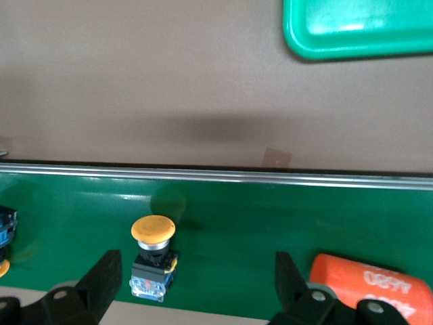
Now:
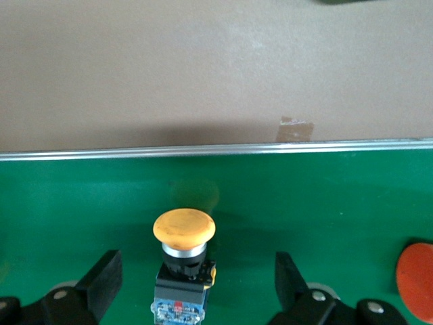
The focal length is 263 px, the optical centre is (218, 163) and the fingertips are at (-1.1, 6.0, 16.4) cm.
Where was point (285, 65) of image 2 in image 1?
[270, 108]
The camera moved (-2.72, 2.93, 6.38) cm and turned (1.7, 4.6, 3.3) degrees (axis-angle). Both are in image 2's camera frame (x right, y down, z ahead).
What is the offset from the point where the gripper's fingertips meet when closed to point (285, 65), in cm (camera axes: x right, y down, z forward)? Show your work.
In image 1: (270, 108)
Lens distortion: small
Corrected for the turn = (270, 108) rotated by (-1.7, -4.6, -3.3) degrees = (245, 114)
Parallax in y = 114 - 65 = 49 px
Pixels from centre = 114 - 163 = -49 px
Depth = (focal length * move down - pixels from centre * move ahead) / parallax = (263 * 2.93 - (-49) * 6.38) / 49 = (770.59 - (-312.62)) / 49 = 1083.21 / 49 = 22.1 cm
Right of the camera = (x - centre x) * depth / focal length = (285 - 218) * 22.1 / 263 = 5.6 cm
Down from the camera = (y - centre y) * depth / focal length = (65 - 163) * 22.1 / 263 = -8.2 cm
Offset = (right, down, depth) - fingertips = (5.6, -8.2, 22.1) - (-1.1, 6.0, 16.4) = (6.7, -14.2, 5.7) cm
Between the fingers? no
